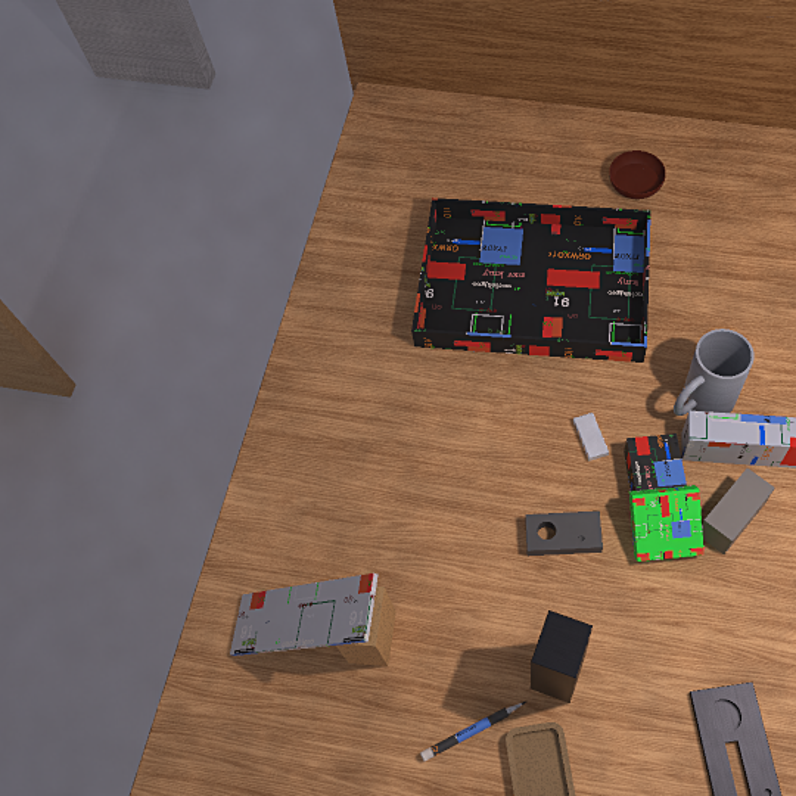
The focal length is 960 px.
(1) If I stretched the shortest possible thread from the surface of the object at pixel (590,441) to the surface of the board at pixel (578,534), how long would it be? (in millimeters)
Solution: 70 mm
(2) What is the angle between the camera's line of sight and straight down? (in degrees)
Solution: 28°
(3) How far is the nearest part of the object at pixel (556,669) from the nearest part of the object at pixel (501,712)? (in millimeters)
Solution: 14 mm
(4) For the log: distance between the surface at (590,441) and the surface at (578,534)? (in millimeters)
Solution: 121 mm
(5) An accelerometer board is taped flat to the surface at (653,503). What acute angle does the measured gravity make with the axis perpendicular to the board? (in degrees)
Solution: 32°
